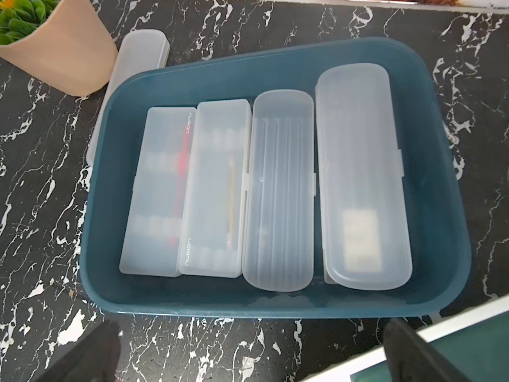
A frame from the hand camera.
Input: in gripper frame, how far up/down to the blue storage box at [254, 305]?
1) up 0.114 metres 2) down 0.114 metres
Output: 2
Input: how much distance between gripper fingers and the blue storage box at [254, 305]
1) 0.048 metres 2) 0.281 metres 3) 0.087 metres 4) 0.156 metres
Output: 4
